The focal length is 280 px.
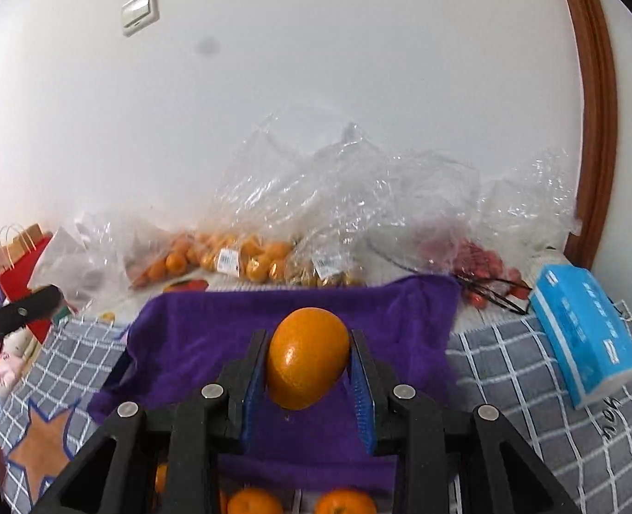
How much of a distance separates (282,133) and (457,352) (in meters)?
0.38

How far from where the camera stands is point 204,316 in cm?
33.8

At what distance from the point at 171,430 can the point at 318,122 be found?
0.42 metres

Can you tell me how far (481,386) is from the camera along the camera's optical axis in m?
0.22

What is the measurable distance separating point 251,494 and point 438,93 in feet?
1.67

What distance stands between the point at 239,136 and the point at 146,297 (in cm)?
30.7

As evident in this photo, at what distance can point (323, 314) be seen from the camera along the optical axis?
0.365ft

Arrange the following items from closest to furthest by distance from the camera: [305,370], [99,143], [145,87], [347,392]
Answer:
[305,370]
[347,392]
[145,87]
[99,143]

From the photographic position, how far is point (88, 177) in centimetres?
49.7

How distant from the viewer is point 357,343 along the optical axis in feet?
0.34

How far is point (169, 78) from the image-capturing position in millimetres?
375

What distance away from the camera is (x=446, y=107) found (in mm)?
350

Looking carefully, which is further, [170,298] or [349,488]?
[170,298]

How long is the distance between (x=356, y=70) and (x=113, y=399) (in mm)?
514

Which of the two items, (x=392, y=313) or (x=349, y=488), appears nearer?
(x=349, y=488)

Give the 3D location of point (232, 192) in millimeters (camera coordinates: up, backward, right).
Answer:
(97, -402, -124)

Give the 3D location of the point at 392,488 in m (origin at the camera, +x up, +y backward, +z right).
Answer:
(-0.164, -0.147, 0.056)

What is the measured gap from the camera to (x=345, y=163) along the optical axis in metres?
0.38

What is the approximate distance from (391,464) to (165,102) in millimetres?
581

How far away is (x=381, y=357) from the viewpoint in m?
0.27

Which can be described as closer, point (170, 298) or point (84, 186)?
point (170, 298)

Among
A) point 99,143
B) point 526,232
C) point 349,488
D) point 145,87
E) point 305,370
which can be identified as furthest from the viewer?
point 99,143

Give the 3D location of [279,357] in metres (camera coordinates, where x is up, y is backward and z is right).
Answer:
(-0.036, -0.097, -0.013)
